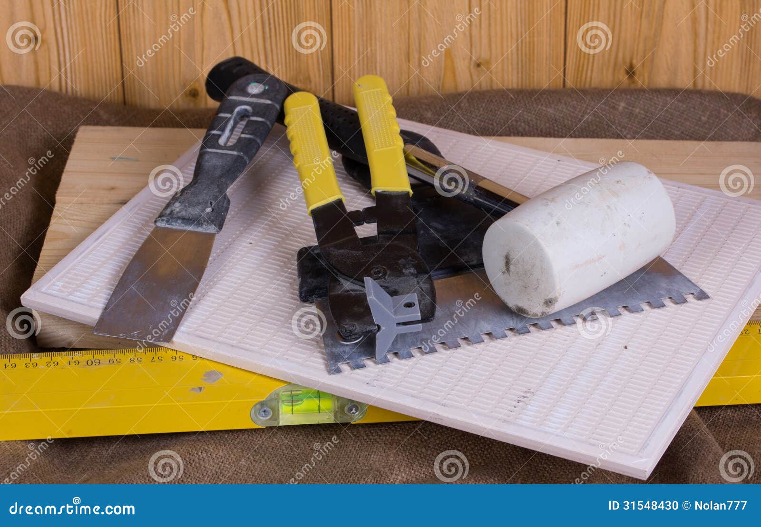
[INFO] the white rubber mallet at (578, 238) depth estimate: 64 cm
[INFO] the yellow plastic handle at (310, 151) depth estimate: 70 cm
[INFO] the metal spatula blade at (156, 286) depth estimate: 67 cm
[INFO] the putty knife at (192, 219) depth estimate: 69 cm
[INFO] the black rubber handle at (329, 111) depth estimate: 76 cm
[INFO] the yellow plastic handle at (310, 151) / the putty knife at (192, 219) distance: 7 cm
